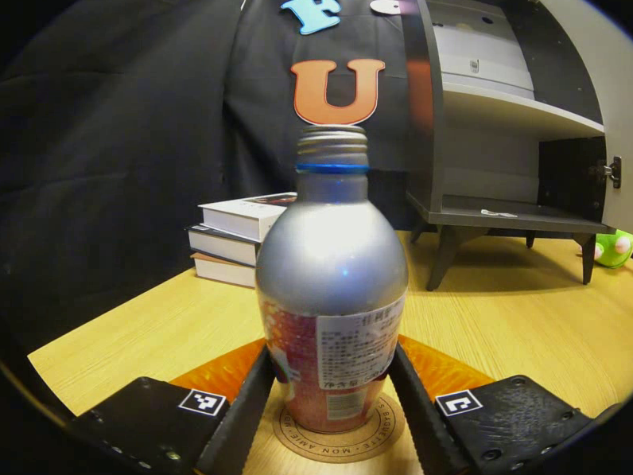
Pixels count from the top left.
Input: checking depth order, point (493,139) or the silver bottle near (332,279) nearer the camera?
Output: silver bottle near (332,279)
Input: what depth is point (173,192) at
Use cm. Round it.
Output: 65
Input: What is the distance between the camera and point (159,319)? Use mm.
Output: 261
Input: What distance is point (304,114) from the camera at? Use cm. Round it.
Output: 69
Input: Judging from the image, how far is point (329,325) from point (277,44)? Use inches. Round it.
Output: 40
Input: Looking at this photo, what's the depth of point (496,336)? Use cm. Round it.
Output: 21
